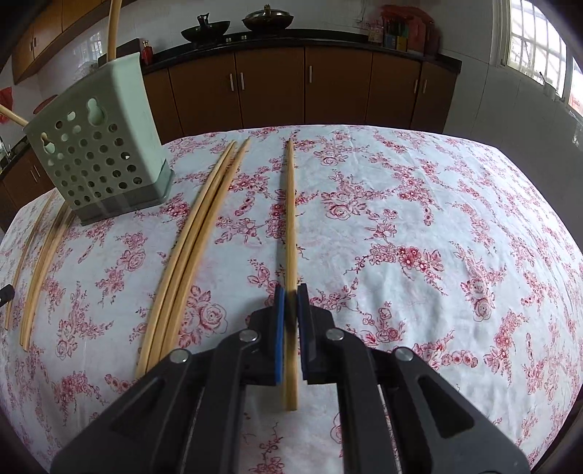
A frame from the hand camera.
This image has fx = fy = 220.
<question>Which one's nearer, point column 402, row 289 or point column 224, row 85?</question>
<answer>Point column 402, row 289</answer>
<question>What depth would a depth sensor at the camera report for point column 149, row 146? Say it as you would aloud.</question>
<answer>Sixteen centimetres</answer>
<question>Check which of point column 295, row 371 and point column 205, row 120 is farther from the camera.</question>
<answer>Point column 205, row 120</answer>
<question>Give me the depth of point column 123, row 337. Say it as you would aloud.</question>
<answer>Eleven centimetres</answer>
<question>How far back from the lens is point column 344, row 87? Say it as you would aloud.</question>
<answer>One hundred ten centimetres</answer>
